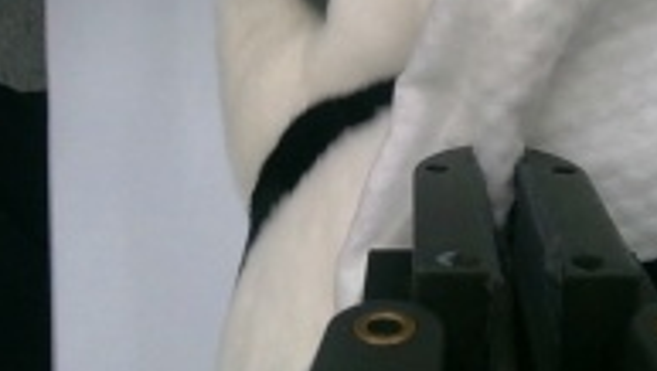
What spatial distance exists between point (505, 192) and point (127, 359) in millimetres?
188

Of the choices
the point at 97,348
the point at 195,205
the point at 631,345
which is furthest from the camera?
the point at 195,205

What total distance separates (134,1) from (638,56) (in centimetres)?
28.1

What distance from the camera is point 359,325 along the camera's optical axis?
2.79 inches

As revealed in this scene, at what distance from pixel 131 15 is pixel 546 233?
0.301 meters

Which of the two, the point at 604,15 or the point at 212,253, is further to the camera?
the point at 212,253

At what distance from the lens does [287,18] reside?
19.7 centimetres

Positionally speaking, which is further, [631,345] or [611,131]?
[611,131]

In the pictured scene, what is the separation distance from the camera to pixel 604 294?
2.78 inches

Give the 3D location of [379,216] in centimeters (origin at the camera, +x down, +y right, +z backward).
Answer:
(0.5, 0.8, -11.3)

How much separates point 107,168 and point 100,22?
8.1 cm

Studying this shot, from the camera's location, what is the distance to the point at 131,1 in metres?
0.351

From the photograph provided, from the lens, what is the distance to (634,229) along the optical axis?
119mm

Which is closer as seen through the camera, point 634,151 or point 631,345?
point 631,345

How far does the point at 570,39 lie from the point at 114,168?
0.230 metres

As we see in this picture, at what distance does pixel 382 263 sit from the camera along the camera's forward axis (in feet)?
0.293

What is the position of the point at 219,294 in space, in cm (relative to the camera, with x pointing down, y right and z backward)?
(3.8, -3.8, -27.2)

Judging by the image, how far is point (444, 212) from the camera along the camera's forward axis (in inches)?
3.41

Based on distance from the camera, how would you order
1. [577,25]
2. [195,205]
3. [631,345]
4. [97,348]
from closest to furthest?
[631,345] → [577,25] → [97,348] → [195,205]

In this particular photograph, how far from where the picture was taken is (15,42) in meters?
1.277

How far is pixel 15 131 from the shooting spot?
42.0 cm

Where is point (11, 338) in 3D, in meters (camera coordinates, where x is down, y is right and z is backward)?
(0.071, -0.146, -0.368)
